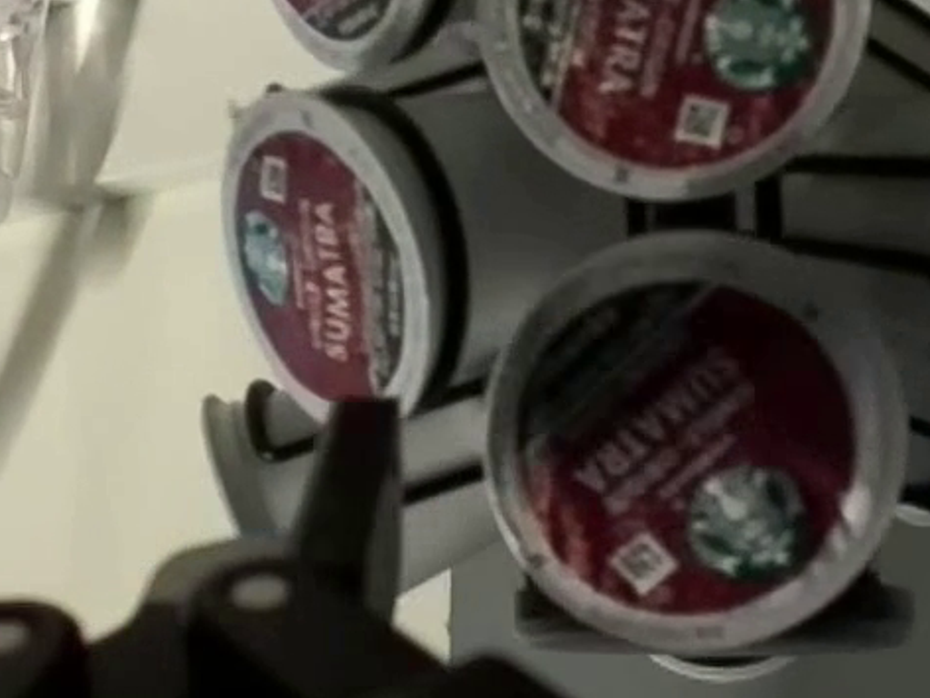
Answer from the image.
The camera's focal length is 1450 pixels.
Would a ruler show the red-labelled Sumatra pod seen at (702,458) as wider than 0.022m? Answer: Yes
